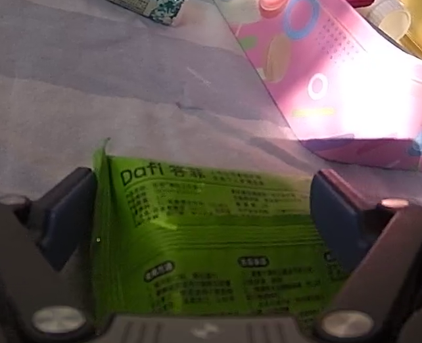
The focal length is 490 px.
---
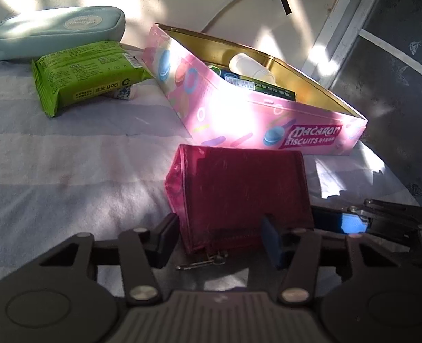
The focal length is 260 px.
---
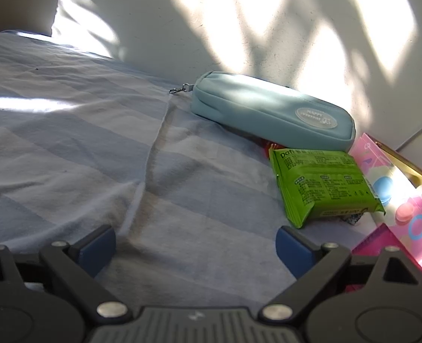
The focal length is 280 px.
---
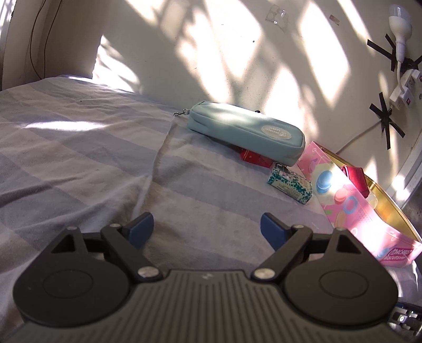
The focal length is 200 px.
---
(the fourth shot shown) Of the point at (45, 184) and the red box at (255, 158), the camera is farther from the red box at (255, 158).
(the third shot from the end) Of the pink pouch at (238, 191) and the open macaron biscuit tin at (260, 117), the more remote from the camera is the open macaron biscuit tin.
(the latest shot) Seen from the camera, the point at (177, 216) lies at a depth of 17 centimetres.
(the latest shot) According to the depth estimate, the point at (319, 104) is 42 centimetres from the camera.
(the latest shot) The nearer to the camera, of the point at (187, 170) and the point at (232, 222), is the point at (232, 222).
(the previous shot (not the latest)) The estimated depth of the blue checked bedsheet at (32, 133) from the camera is 19 centimetres.
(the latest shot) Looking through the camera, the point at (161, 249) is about 14 centimetres away.
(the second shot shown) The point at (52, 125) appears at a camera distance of 20 centimetres.
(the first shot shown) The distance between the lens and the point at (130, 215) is 14 centimetres.
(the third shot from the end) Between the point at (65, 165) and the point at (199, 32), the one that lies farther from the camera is the point at (199, 32).
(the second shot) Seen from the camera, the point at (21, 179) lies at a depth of 15 centimetres.
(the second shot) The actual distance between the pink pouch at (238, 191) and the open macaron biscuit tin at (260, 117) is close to 12 centimetres.
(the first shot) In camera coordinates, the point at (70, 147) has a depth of 18 centimetres.
